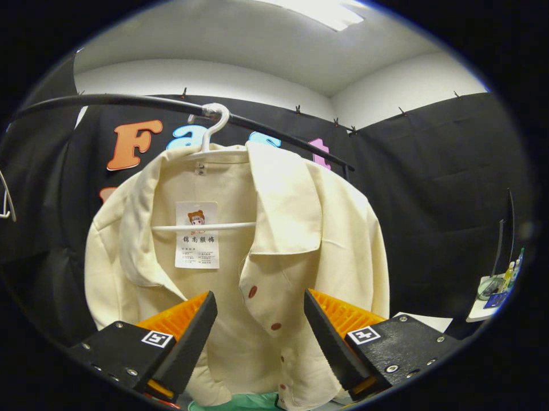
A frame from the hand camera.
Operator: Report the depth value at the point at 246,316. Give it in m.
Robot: 0.218
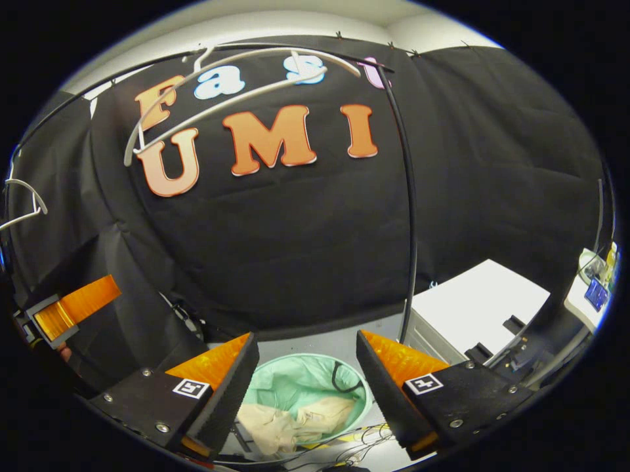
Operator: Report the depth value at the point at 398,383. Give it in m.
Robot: 0.071
